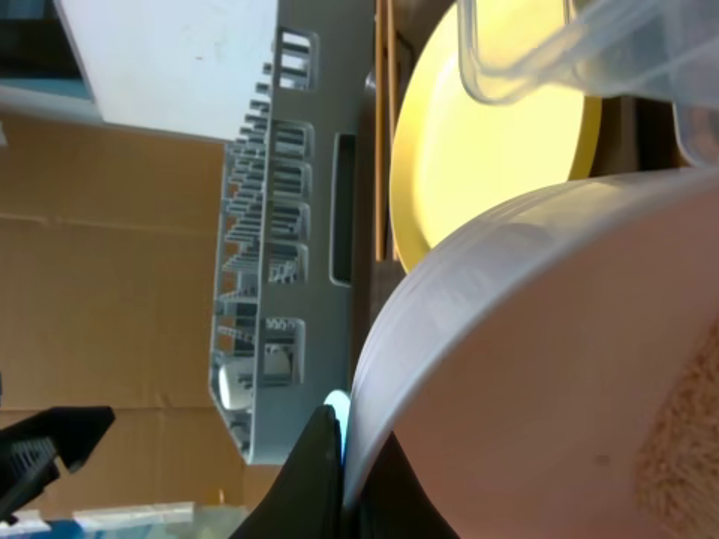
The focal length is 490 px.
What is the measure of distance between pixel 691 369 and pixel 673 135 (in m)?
0.096

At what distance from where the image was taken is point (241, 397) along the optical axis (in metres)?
0.589

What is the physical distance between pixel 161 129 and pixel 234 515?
2.832ft

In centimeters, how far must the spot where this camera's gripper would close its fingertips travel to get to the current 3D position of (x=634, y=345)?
7.7

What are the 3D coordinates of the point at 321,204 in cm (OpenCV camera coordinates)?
(-3.7, -6.2, 46.1)

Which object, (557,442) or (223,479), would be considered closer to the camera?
(557,442)

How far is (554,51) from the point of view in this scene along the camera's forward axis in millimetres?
101

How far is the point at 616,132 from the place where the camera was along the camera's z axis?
200mm

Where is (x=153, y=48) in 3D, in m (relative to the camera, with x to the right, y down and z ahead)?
(-0.322, -0.346, 0.743)

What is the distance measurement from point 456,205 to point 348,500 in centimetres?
26.4

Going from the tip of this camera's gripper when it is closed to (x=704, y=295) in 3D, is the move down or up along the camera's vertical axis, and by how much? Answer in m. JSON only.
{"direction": "up", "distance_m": 0.028}

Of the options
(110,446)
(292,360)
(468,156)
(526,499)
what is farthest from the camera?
(110,446)

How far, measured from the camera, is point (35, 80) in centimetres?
89.4

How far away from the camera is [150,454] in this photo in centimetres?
99.7

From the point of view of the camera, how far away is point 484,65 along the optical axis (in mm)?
121

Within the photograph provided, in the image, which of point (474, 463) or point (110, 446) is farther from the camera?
point (110, 446)

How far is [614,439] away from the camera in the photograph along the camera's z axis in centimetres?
12.8

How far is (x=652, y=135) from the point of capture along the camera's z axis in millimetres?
186

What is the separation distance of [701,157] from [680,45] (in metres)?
0.077

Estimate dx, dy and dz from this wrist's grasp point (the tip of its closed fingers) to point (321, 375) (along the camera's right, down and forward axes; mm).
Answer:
(-31, 62, 349)

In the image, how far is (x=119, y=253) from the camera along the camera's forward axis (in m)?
1.004

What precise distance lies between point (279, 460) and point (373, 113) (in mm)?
329

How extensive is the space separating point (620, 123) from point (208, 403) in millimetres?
1016

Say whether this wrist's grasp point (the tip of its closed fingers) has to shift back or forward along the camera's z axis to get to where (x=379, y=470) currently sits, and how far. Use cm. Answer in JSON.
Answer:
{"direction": "back", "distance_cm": 2.8}

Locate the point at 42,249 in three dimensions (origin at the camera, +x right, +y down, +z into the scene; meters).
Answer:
(-0.641, -0.041, 0.953)

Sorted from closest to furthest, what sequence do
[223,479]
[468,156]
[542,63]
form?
[542,63], [468,156], [223,479]

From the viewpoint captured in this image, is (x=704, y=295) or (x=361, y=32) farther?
(x=361, y=32)
